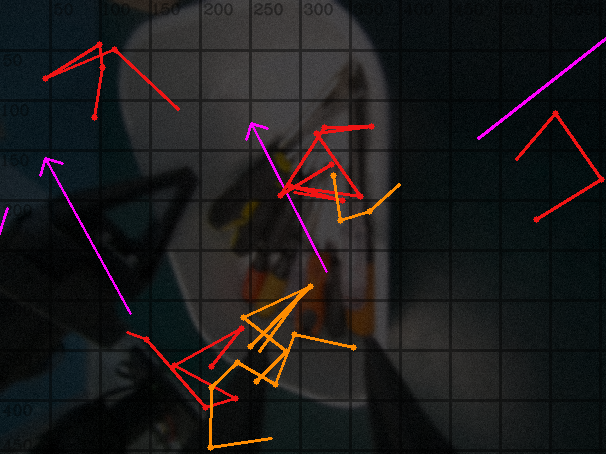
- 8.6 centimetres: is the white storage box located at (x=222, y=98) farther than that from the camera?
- Yes.
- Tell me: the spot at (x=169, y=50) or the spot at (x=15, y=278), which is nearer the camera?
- The spot at (x=15, y=278).
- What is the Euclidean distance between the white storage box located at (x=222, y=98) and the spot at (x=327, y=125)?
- 8.1 centimetres.
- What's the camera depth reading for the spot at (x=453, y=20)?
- 16.6 centimetres.
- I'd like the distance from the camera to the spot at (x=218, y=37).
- 15.1 centimetres.
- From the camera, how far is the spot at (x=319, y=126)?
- 17.7 centimetres.
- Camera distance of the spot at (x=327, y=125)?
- 18.1 centimetres.
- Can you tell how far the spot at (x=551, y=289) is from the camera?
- 15.8 centimetres.
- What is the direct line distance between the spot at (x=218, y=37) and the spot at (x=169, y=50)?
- 3.0 centimetres.
